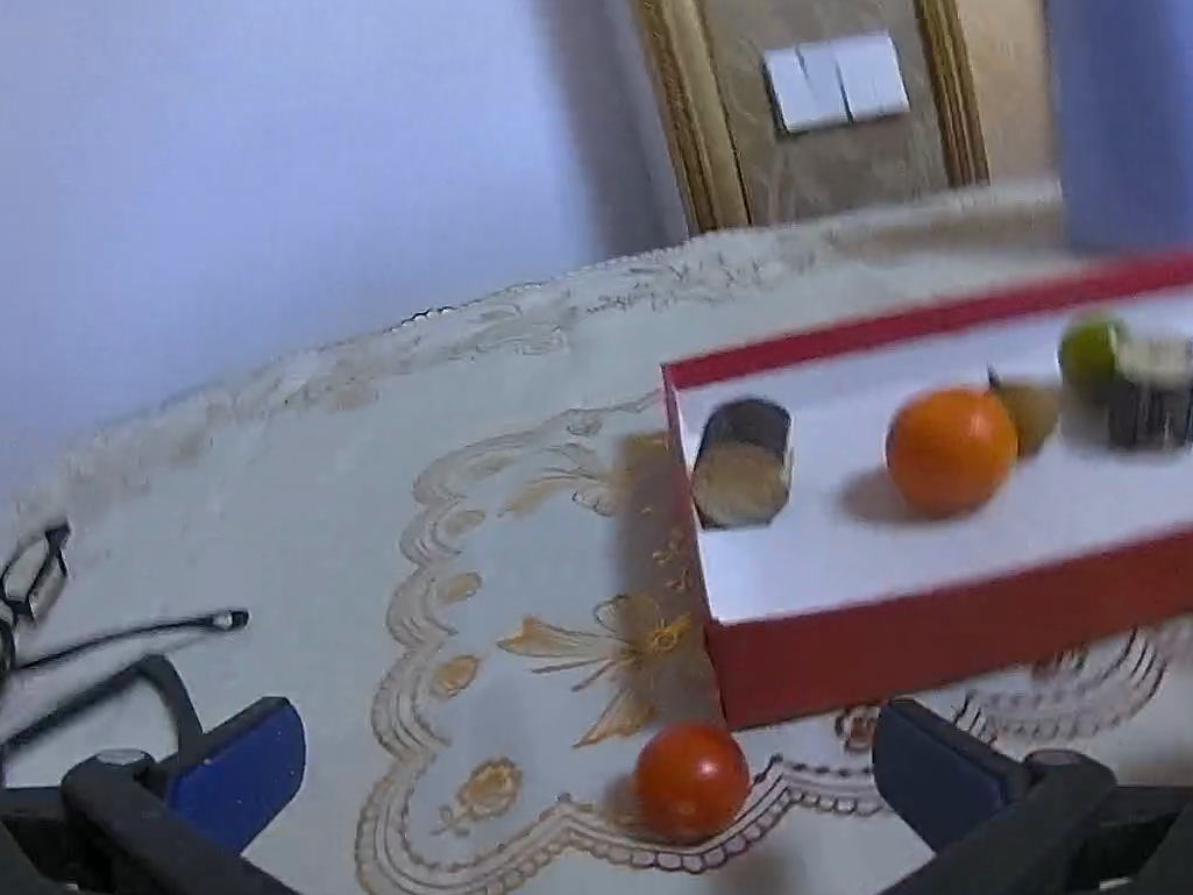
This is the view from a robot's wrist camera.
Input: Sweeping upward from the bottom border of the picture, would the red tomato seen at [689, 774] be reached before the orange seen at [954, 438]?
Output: yes
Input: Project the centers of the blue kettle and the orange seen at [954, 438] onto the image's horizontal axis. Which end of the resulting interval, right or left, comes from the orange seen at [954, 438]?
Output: left
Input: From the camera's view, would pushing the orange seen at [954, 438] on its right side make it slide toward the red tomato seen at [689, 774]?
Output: yes
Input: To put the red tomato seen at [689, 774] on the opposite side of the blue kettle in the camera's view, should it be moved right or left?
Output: right
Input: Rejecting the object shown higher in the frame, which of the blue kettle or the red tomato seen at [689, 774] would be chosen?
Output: the red tomato
